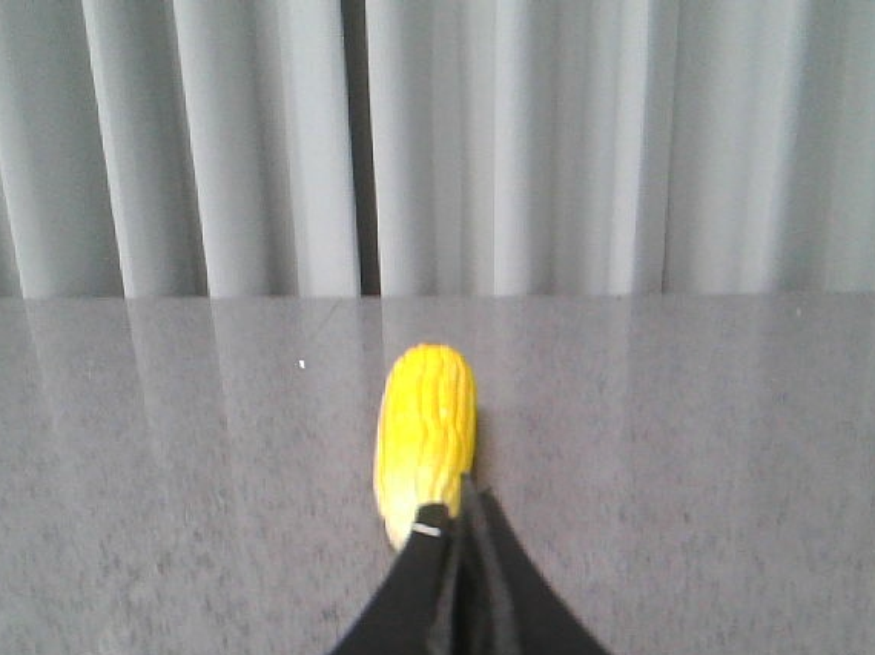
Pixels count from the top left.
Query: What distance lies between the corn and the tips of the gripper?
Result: About 9.4 inches.
